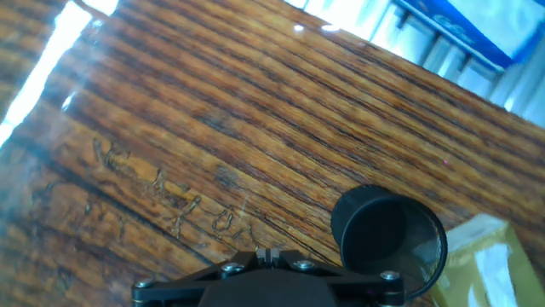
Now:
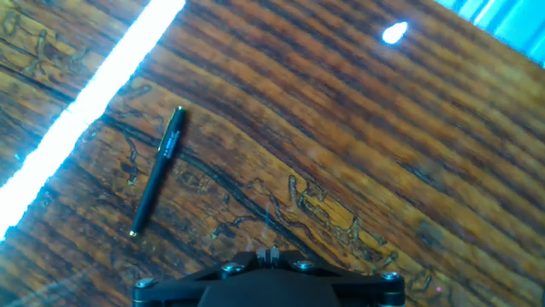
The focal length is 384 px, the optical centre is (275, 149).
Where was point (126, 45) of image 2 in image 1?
out of view
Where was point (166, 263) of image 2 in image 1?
out of view
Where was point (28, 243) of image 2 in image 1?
out of view
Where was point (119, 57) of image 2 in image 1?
out of view
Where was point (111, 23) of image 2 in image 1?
out of view
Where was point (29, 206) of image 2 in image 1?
out of view
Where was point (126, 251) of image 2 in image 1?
out of view
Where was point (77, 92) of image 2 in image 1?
out of view
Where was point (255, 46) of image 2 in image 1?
out of view
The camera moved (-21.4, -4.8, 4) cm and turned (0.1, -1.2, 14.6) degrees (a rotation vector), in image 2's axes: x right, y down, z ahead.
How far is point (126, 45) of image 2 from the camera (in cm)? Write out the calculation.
Match in image 1: out of view, so can't triangulate
Depth by eye ≈ 39.8 cm
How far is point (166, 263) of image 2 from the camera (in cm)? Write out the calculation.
Match in image 1: out of view, so can't triangulate
Depth by eye ≈ 40.4 cm
